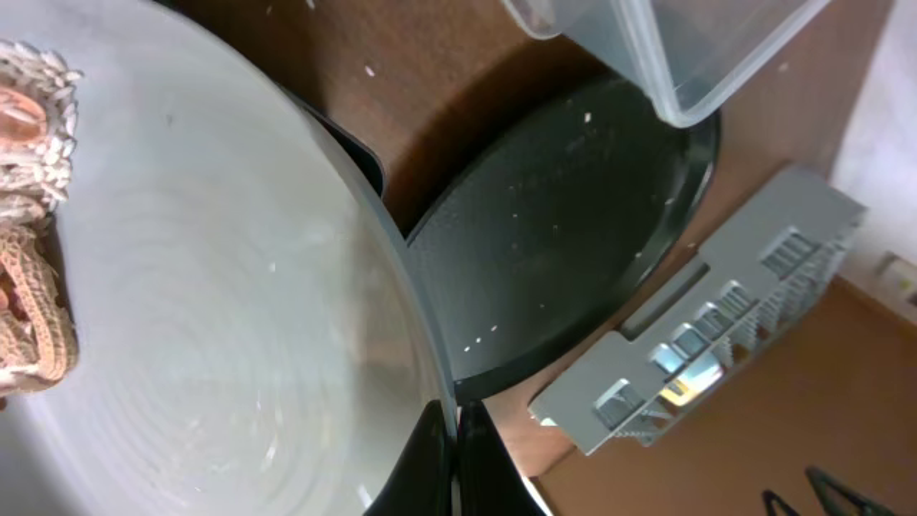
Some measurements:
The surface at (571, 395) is 27 millimeters above the table.
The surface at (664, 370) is 82 millimeters above the table.
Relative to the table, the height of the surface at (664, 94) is 104 millimeters.
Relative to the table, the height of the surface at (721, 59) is 96 millimeters.
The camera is 194 millimeters above the table.
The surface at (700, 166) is 16 millimeters above the table.
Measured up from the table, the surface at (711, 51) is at 90 millimeters.
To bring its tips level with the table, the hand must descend 161 millimeters.
